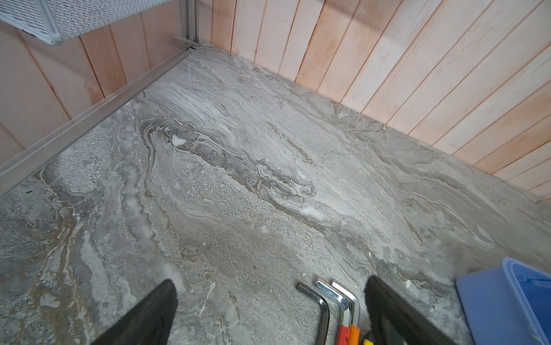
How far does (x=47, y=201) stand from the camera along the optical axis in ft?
0.682

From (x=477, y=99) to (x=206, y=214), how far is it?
0.640m

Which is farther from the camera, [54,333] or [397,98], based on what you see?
[397,98]

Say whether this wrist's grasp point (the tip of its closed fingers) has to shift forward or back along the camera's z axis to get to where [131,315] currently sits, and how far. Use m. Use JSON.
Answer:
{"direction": "back", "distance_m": 0.023}

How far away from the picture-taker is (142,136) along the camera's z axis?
285mm

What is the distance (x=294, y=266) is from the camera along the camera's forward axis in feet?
0.798

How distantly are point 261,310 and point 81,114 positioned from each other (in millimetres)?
408

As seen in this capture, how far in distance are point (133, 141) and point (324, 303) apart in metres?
0.322

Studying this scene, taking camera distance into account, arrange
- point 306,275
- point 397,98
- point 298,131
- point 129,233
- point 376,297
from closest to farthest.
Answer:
point 376,297, point 129,233, point 306,275, point 298,131, point 397,98

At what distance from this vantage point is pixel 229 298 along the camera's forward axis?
20.6 centimetres

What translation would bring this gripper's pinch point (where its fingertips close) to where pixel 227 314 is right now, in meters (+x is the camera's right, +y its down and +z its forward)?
(-0.043, 0.080, 0.104)

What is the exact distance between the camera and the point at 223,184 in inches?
10.98

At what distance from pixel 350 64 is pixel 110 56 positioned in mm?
498

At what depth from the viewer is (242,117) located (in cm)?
36.9

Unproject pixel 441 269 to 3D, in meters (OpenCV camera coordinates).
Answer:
(0.270, 0.136, 0.305)

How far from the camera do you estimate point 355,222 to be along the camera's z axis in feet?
1.009

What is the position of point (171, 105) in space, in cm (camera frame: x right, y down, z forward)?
(-17.1, -11.6, 33.4)

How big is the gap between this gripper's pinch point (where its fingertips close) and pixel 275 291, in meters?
0.147

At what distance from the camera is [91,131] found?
10.51 inches

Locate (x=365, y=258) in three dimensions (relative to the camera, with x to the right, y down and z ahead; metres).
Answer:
(0.137, 0.108, 0.278)

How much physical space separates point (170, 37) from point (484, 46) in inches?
26.67

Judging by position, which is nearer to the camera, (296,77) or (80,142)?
(80,142)

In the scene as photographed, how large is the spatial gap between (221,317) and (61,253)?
6.56 inches

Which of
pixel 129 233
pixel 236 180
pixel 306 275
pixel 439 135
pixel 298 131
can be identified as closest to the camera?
pixel 129 233

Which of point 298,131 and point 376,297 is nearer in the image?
point 376,297

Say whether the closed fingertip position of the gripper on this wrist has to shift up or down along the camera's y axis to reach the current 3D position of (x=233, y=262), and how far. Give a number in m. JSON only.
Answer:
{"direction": "down", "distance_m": 0.042}

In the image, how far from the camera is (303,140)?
382mm
